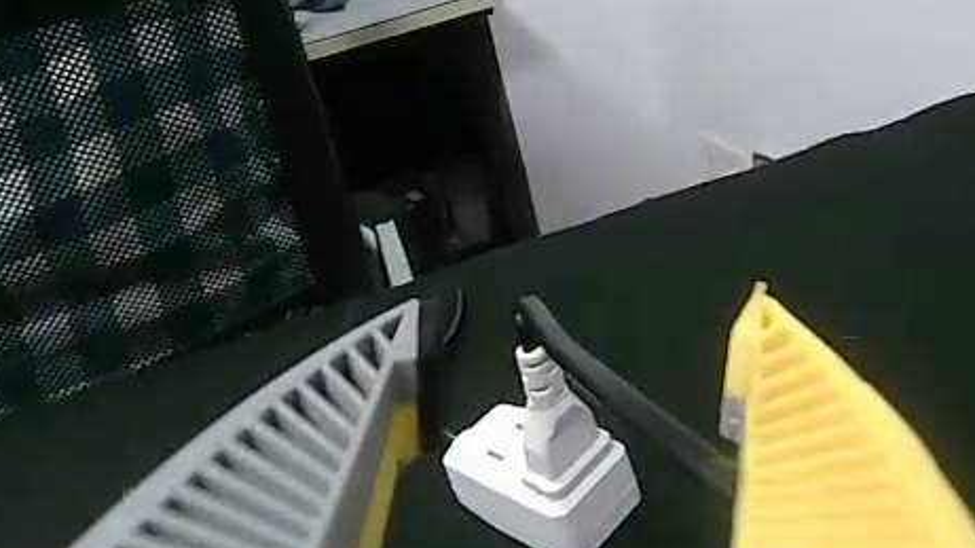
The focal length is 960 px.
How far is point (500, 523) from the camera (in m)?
0.252
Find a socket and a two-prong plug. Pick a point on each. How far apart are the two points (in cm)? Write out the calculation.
Socket: at (536, 494), depth ≈ 23.6 cm
Two-prong plug: at (548, 426), depth ≈ 22.9 cm
Difference across the image ≈ 1.9 cm
Depth difference = 23.6 − 22.9 = 0.7 cm
Straight-line distance = √(difference across the image² + depth difference²) = √(1.9² + 0.7²) = 2.0 cm
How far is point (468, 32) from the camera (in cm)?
153.6
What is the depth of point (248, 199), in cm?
58.9
